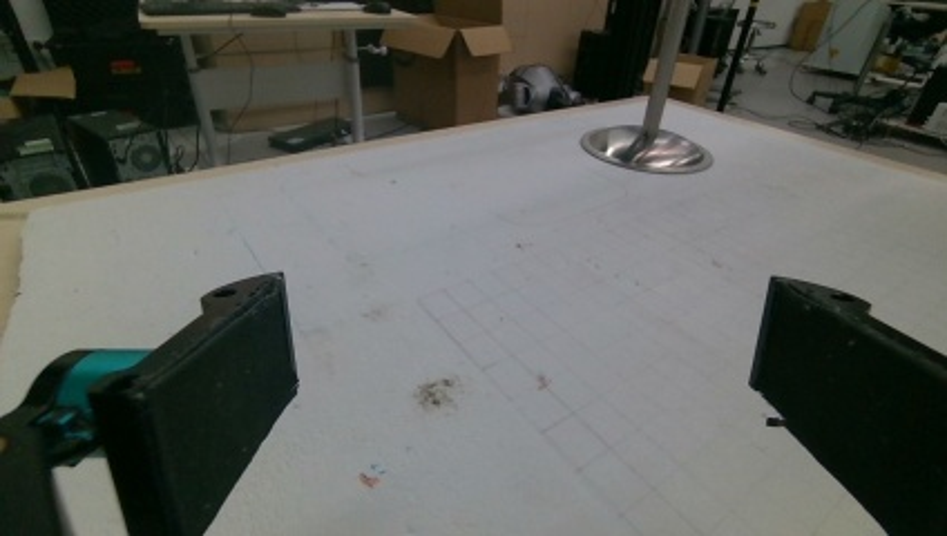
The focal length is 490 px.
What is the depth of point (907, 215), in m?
0.446
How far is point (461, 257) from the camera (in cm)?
34.6
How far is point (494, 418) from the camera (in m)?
0.228
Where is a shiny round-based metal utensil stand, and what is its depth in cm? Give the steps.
Location: (673, 155)
Opposite edges: (581, 139), (711, 160)
Size in pixels = √((711 - 581)² + (160 - 139)²) = 132 px
Actual size ≈ 14.4 cm
Depth = focal length × actual size / size in pixels = 490 × 14.4 / 132 = 53.5 cm
